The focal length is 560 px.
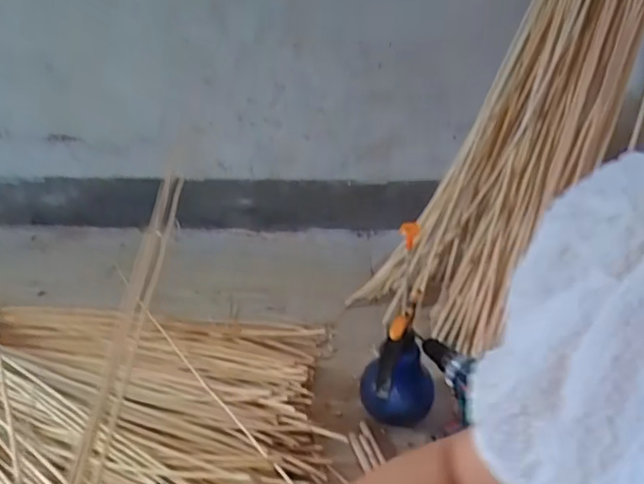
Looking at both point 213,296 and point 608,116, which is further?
point 213,296

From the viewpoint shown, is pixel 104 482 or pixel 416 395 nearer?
pixel 104 482

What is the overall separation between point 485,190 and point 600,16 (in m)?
0.41

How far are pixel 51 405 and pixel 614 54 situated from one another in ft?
4.21

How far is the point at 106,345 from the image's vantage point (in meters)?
1.17

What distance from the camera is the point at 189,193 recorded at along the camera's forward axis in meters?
1.59

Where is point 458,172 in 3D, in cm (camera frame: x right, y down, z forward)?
(31.0, -15.9, 130.9)

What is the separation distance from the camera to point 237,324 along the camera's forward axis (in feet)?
4.21

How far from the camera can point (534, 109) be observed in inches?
48.28

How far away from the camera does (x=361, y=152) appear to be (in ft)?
5.16

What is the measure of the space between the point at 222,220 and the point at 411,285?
63.5 centimetres

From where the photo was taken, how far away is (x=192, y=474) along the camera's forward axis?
35.50 inches

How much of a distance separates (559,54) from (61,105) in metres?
1.21

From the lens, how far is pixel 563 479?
0.25 m

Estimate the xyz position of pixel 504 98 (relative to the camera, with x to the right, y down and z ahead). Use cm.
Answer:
(39.7, -31.3, 125.7)

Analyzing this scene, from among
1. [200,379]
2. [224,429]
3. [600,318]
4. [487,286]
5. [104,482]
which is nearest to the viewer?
[600,318]

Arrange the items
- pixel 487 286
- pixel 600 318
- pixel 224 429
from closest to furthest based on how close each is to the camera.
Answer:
pixel 600 318 < pixel 224 429 < pixel 487 286

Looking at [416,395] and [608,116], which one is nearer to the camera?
[416,395]

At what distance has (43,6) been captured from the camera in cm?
123.8

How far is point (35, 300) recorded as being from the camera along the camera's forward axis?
136.9 centimetres

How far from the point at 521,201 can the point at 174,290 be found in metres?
0.82

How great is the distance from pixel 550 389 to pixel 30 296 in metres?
1.38

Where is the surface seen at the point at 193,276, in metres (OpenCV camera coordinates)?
(-0.320, 0.087, 1.374)
